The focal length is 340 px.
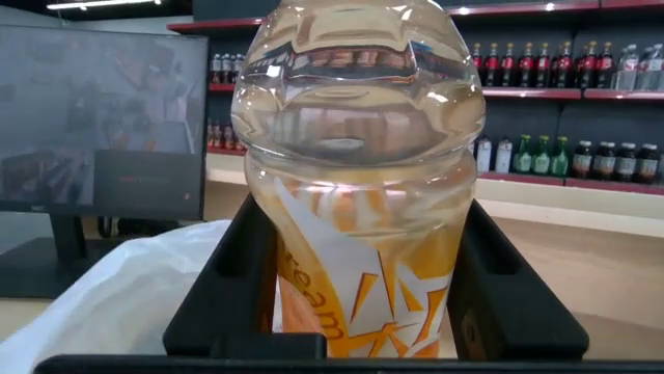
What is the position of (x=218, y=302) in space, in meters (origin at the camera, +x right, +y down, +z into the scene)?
(-0.023, 0.024, 0.073)

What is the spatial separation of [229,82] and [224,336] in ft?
6.579

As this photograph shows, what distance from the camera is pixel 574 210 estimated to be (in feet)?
1.243

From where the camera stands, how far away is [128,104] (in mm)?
511

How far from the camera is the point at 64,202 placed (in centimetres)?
51.8

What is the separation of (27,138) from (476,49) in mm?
1780

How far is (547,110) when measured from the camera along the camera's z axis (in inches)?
63.96

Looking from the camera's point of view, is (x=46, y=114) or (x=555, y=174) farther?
(x=555, y=174)

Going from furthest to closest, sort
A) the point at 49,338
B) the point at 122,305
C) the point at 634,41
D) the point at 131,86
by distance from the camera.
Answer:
1. the point at 634,41
2. the point at 131,86
3. the point at 122,305
4. the point at 49,338

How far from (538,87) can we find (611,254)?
53.17 inches

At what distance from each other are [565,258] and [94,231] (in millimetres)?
810

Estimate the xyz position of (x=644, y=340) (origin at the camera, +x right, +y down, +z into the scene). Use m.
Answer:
(0.408, 0.192, 0.429)

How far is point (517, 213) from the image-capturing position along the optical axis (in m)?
0.397

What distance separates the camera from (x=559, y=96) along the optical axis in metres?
1.470

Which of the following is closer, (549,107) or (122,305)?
(122,305)

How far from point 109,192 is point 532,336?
58.6 centimetres

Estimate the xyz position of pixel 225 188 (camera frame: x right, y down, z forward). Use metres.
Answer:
(-0.173, -0.002, 0.574)

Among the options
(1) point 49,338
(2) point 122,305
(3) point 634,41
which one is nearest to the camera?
(1) point 49,338

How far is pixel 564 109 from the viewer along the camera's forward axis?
5.225 ft

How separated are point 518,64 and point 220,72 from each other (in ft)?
5.004

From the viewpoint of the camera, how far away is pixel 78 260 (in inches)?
22.60

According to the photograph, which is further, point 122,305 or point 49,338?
point 122,305

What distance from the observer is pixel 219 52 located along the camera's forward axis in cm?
196.0
